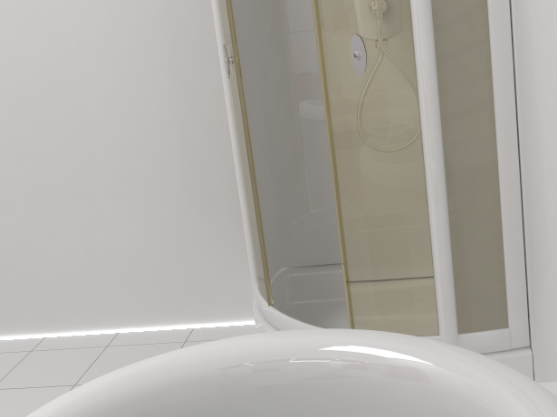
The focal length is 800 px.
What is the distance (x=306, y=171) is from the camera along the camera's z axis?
3130mm

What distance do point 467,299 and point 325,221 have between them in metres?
1.01

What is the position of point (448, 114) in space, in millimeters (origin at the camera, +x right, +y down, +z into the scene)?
(454, -251, 2124)

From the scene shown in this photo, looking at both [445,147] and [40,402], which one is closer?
[445,147]

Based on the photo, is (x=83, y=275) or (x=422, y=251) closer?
(x=422, y=251)

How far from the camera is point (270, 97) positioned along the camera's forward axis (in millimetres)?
3074

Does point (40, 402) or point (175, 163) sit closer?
point (40, 402)

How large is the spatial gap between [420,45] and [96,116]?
160cm

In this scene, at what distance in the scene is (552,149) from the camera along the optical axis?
63.4 inches

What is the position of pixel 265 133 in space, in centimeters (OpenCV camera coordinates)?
(-5, -29, 311)

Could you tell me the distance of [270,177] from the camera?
3.15m

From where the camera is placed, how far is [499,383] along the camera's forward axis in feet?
4.19

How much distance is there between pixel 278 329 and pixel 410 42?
42.3 inches

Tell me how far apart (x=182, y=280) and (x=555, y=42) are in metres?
2.20

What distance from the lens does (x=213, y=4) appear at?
268cm

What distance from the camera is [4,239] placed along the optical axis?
3438mm

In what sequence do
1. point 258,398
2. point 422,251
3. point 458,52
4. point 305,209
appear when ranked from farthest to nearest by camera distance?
1. point 305,209
2. point 422,251
3. point 458,52
4. point 258,398

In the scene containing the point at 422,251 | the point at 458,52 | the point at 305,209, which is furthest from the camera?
the point at 305,209

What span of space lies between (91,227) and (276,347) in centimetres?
199

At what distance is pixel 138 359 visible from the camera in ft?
10.4

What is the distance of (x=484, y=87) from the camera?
2.10 meters

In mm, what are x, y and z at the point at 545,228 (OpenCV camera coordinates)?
(604, 45, 1798)

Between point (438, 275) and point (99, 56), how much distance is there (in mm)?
1678
